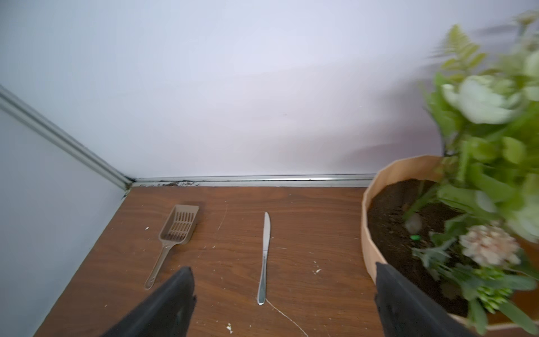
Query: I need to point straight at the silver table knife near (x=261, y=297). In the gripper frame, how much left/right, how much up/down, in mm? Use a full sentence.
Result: To center the silver table knife near (x=261, y=297) on the tool axis, the gripper moves 27 mm to the left and 312 mm down.
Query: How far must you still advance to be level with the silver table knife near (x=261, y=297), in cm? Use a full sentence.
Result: Along the tool axis, the silver table knife near (x=261, y=297) sits beyond the tool tip by 17.7 cm.
